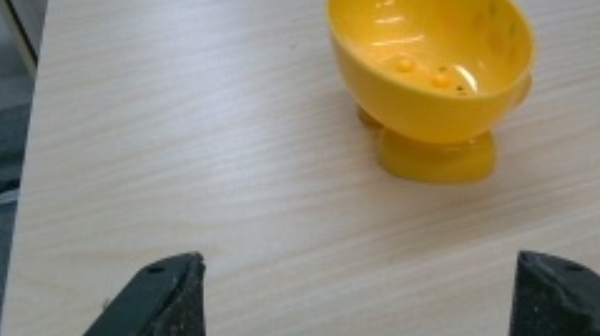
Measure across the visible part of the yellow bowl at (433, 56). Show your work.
True size ~ 7.1 cm
Edge pixels: (340, 72), (528, 72)
Apparent size = 528 - 340 = 188 px
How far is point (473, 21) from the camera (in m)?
0.235
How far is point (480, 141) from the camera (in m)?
0.227
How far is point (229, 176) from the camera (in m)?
0.245
